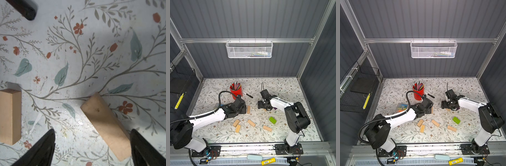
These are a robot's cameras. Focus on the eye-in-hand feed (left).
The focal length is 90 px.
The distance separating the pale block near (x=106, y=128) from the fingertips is 0.020 m.
